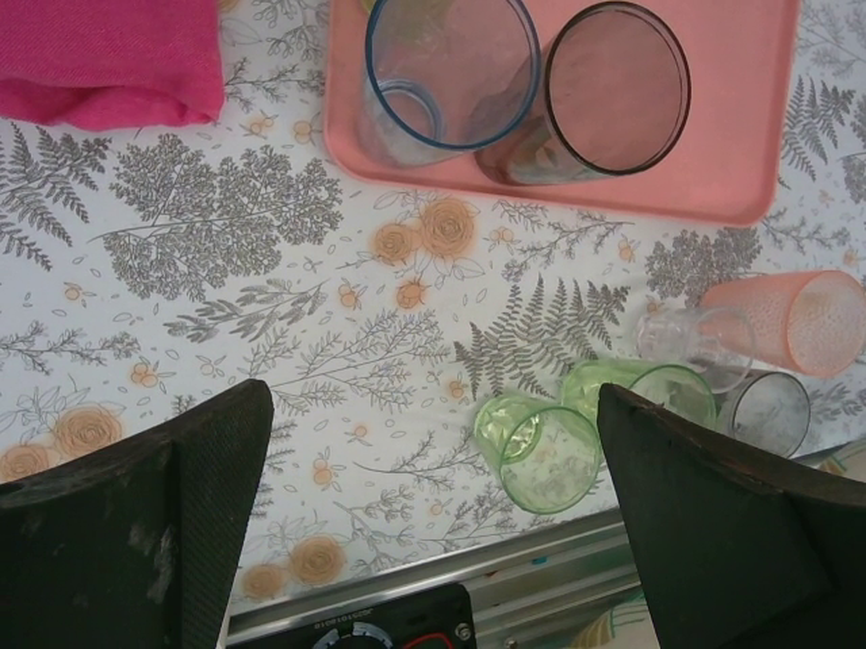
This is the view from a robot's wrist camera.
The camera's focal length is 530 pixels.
hmm, the pale orange-pink tumbler @ (799, 325)... left of my hand or right?
right
Approach-axis distance from fingertips to the folded magenta cloth @ (108, 53), please. (Unit: metres)
around 0.219 m
Quick sanity check: is the dark grey tumbler @ (765, 413) closer than 0.2 m to the end effector tips?
no
how much left or right till im lined up with the flat salmon-pink rectangular tray @ (704, 162)
(Unit: metres)
right: 0.226 m
How much more forward travel do the fingers need to be level with the smoky grey-purple tumbler @ (609, 95) (metres)?
around 0.216 m
Please say distance from gripper finger tip until the blue-rimmed translucent plastic tumbler @ (439, 81). (Unit: metres)
around 0.279 m
Test item: indicate whether the smoky grey-purple tumbler @ (609, 95) is located left or right of the gripper.
right
hmm, the folded magenta cloth @ (108, 53)... left of my hand or right?
left
